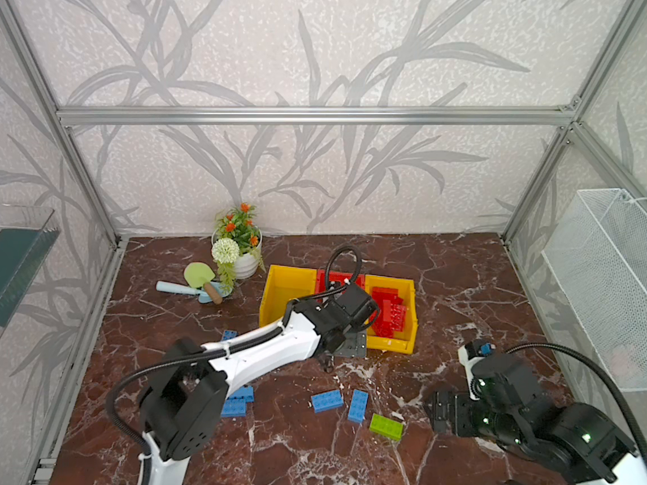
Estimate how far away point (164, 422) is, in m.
0.499
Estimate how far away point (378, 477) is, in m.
0.816
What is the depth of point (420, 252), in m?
1.197
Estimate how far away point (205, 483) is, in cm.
81.1
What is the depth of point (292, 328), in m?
0.602
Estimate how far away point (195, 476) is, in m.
0.818
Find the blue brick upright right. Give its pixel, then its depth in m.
(356, 413), 0.881 m
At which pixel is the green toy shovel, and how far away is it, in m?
(196, 275), 1.136 m
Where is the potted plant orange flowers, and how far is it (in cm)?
(237, 245), 101.1 cm
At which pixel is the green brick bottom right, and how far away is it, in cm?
(381, 424), 86.6 cm
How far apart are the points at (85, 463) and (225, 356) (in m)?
0.538
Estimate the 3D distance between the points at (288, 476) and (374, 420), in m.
0.209
